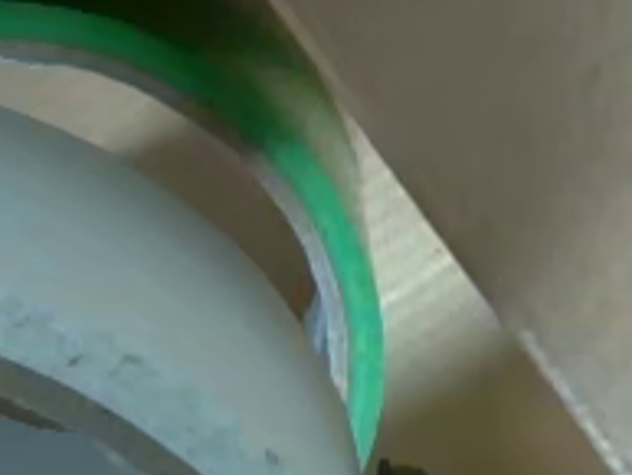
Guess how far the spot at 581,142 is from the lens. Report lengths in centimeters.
Roughly 8.0 centimeters from the viewpoint.
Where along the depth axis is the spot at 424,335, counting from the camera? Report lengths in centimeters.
That's 18.8 centimeters.
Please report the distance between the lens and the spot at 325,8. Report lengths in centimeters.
It's 7.4 centimeters away.
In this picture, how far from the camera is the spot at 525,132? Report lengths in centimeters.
The camera is 7.9 centimeters from the spot at 525,132.
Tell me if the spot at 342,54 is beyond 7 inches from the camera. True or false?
false
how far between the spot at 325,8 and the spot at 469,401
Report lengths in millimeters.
Around 129 millimeters, point to point.
